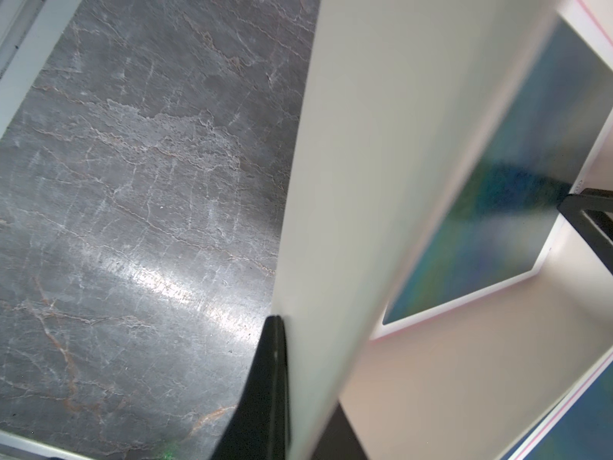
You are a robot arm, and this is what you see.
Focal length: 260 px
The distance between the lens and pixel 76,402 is 7.4 in.
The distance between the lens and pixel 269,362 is 2.9 in.
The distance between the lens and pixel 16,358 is 6.8 in.
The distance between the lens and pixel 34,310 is 6.9 in.
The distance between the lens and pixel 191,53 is 7.5 in.
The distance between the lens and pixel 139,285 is 7.7 in.
